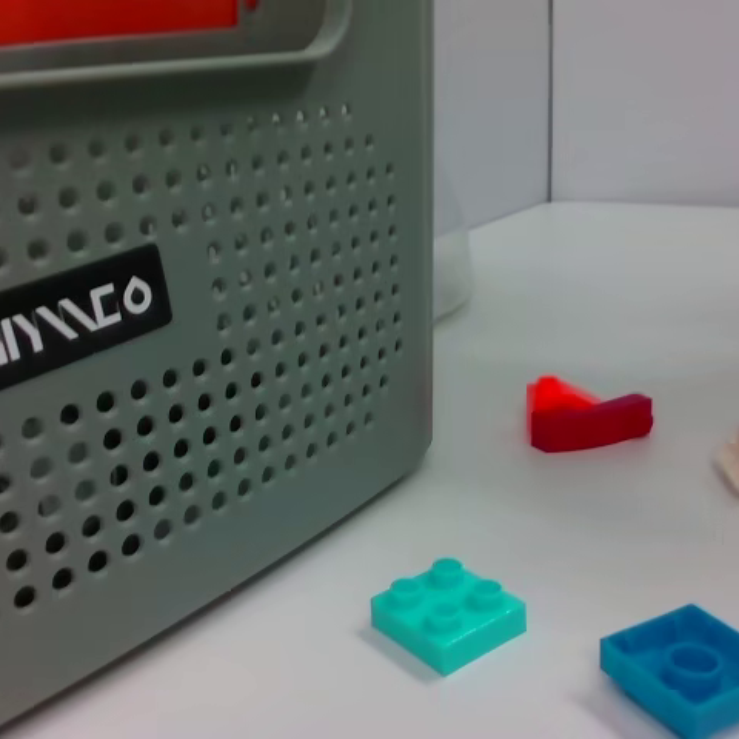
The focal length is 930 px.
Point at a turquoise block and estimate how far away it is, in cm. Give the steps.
Pixel: (448, 611)
Endpoints: (395, 643), (500, 584)
Size in the image = √((500 − 395)² + (643 − 584)²) = 120 px
Physical size ≈ 3.4 cm
Distance = focal length × physical size / size in the image = 930 × 3.4 / 120 = 26.4 cm
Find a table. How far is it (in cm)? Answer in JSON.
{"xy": [668, 294], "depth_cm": 57.3}
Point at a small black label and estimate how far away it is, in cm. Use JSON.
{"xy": [57, 319], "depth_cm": 22.2}
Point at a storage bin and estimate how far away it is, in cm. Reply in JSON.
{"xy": [147, 464], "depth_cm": 25.2}
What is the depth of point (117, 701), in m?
0.252
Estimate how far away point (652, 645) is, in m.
0.240
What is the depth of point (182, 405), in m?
0.254
